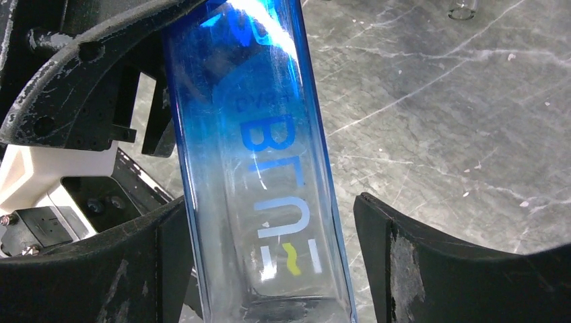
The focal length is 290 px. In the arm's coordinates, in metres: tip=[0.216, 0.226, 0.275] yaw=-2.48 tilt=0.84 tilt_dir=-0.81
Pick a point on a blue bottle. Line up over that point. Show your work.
Blue bottle: pixel (272, 268)
Where the gripper would land: (279, 196)
Gap right in the picture ≈ 0.003 m
Gap up in the picture ≈ -0.022 m
Picture right, in the arm's axes = (cos(yaw), sin(yaw)) = (cos(-2.48), sin(-2.48)) = (-0.789, -0.614)
Picture up, in the arm's axes = (-sin(yaw), cos(yaw)) = (0.614, -0.789)
Move = gap right × picture right + gap up × picture up = 0.003 × (-0.789, -0.614) + (-0.022) × (0.614, -0.789) = (-0.016, 0.016) m
Goal = tip + move = (0.216, 0.226) + (-0.016, 0.016) = (0.200, 0.242) m
Length of the move = √((-0.016)² + 0.016²) = 0.023 m
Lined up to begin with (within 0.02 m)? 0.023 ≥ 0.02, so no
